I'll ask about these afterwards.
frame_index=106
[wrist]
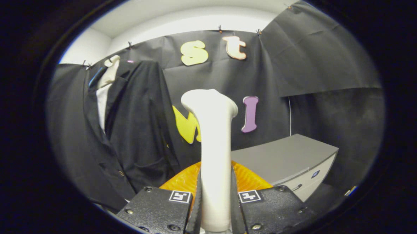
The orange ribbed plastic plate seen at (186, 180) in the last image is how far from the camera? 9.2 cm
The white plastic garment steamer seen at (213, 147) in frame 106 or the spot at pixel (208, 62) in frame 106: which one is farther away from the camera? The spot at pixel (208, 62) in frame 106
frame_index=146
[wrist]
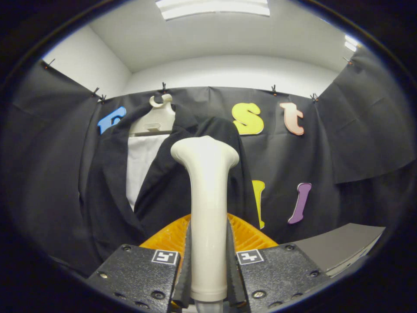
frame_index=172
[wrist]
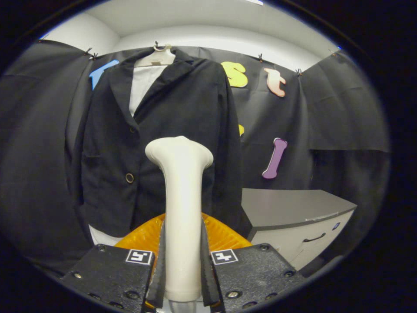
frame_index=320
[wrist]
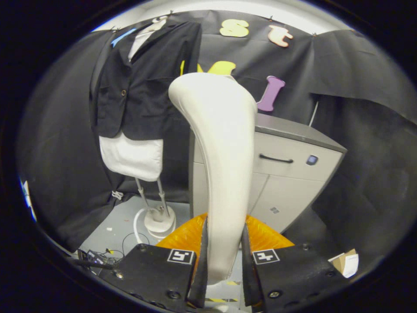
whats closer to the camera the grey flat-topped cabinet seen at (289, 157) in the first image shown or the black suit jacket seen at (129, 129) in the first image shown The black suit jacket
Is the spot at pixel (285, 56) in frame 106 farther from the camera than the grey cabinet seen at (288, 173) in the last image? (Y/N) Y
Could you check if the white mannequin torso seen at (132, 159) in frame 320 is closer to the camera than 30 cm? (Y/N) N
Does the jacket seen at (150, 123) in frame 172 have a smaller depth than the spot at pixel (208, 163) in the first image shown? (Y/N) N
